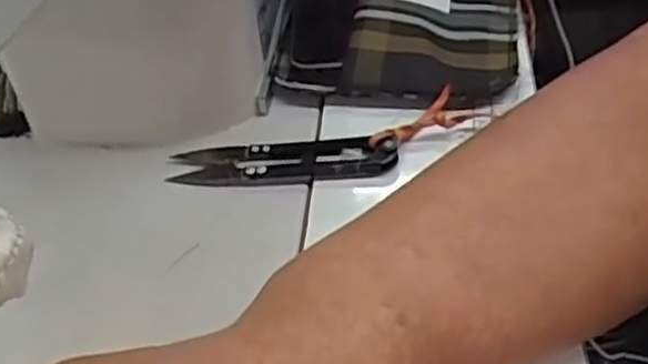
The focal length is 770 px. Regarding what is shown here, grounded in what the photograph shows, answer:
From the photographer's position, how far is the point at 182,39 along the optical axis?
34.8 cm

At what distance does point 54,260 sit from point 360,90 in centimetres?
15.8

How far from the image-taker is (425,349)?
22.8 centimetres

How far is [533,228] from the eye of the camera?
0.255m

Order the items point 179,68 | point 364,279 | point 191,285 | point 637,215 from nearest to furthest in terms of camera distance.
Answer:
1. point 364,279
2. point 637,215
3. point 191,285
4. point 179,68

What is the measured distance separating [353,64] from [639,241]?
181 mm

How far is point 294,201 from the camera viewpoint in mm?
344

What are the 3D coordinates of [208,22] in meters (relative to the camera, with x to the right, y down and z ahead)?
(-0.051, -0.071, 0.347)

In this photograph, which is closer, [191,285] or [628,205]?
[628,205]

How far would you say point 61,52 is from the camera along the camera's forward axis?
343mm

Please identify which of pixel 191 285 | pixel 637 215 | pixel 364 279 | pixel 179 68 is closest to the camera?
pixel 364 279

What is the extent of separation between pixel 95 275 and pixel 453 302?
0.550ft

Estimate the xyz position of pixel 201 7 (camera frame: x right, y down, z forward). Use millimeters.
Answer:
(-53, -77, 340)

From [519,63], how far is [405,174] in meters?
0.094

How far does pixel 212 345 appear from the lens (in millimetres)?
233

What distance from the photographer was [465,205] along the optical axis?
25.6 cm

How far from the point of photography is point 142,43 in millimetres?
344

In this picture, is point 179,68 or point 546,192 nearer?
point 546,192

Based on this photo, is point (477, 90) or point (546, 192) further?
point (477, 90)

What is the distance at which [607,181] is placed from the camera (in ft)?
0.870

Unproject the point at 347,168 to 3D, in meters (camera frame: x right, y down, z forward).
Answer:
(0.011, -0.006, 0.345)

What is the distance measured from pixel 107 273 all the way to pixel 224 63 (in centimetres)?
10.7

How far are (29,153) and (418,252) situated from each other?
0.226 m
